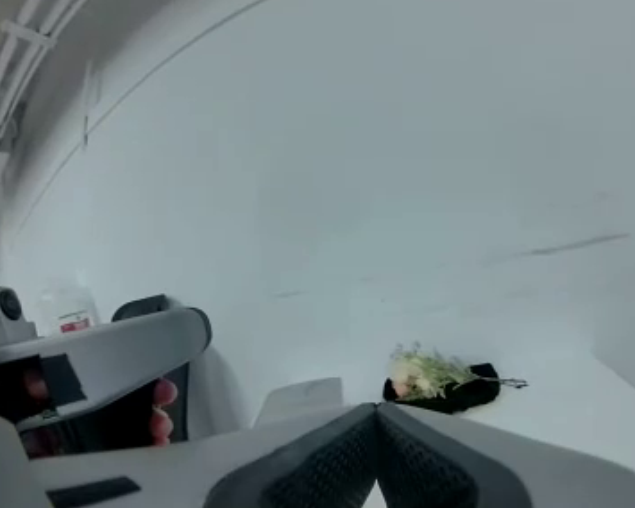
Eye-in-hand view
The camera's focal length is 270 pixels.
Work out how far point [516, 34] is from the camera's viewpoint. Tell me briefly.
The range from the camera to point [516, 34] is 50.9 cm.

I want the one farther from the camera, point [380, 244] or point [256, 414]. Tell me briefly.
Of the two, point [380, 244] and point [256, 414], the farther is point [256, 414].

What is the Euclidean distance between point [381, 208] and point [567, 380]? Tell me briefly.
distance from point [381, 208] to point [567, 380] is roughly 63.5 cm

What distance is point [371, 133] from the camera at? Tell me briefly.
Seen from the camera, point [371, 133] lies at a depth of 69.6 cm.

What is the distance between the camera and point [381, 208]? Tell me briefly.
Point [381, 208] appears at a camera distance of 69.0 cm.

